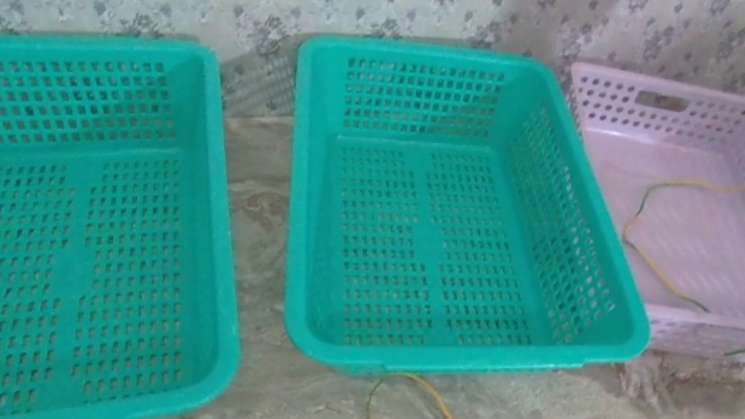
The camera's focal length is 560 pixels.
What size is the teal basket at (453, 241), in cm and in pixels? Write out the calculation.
Physical span ≈ 26.1 cm
Opposite edges: (291, 205), (604, 205)
Span in the image = 604 - 291 = 313 px
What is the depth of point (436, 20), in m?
0.575
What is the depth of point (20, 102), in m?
0.491
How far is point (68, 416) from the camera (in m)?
0.297
